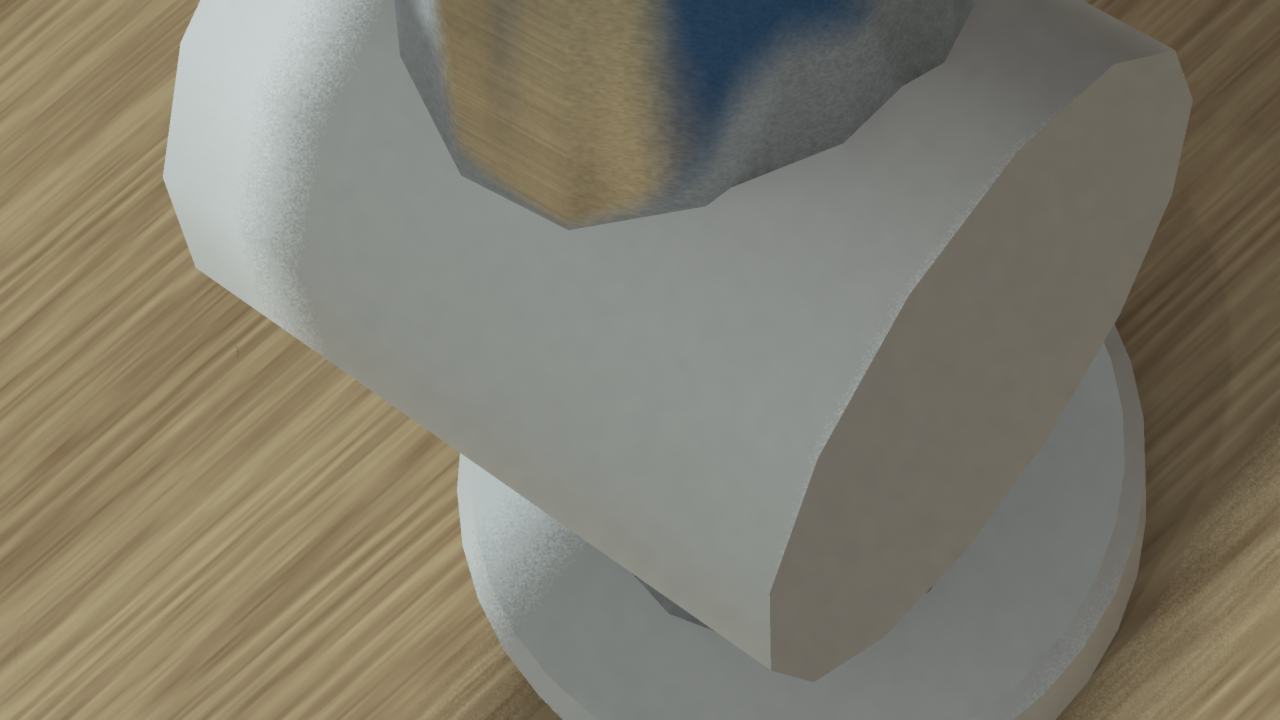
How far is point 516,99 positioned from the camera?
0.311m

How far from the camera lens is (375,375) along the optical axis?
1.204 feet

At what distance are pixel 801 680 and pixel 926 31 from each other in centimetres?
19.1

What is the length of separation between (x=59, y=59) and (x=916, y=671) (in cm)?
27.9

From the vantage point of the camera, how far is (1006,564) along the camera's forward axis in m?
0.470

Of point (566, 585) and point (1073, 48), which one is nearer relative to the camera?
point (1073, 48)

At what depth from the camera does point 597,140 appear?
310mm

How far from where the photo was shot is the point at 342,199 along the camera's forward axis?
1.132 ft

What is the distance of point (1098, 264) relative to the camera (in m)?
0.371

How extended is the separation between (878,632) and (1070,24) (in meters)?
0.105

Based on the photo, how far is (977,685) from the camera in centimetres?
46.2

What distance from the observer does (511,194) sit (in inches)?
12.91

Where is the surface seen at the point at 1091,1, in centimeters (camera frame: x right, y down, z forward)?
(10.4, -8.3, 55.1)

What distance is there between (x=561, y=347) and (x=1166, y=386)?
222 mm

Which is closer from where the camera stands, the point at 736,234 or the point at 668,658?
the point at 736,234

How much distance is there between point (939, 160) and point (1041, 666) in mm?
178

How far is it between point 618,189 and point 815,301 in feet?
0.100

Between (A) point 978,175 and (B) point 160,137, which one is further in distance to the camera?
(B) point 160,137

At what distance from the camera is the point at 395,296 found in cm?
34.6

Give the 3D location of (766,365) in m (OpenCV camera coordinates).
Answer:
(0.017, 0.001, 0.312)

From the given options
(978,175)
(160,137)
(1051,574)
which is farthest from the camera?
(160,137)

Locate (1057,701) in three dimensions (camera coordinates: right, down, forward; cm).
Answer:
(8.3, 6.8, 47.7)

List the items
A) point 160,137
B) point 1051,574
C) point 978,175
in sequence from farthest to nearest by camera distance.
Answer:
point 160,137, point 1051,574, point 978,175
